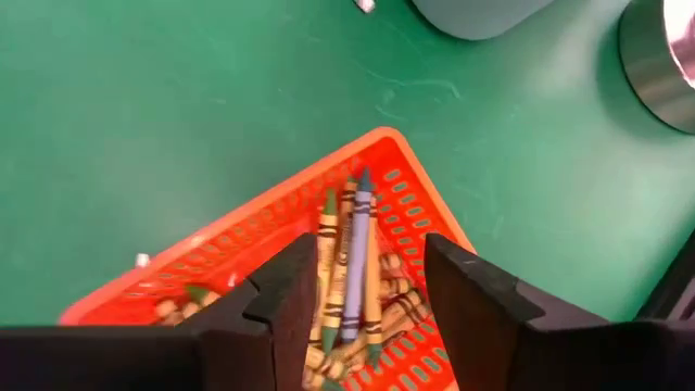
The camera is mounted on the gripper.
Q: Depth to the surface at (388,160), please. (in cm) A rough figure will do.
A: about 17cm
Q: Checking: how far is the surface at (305,185) from my camera right now? (in cm) A rough figure will do.
A: about 15cm
Q: The surface at (185,183) closer than the surface at (611,257)?
A: yes
Q: the camera and the surface at (523,66) more than 60cm apart?
A: no
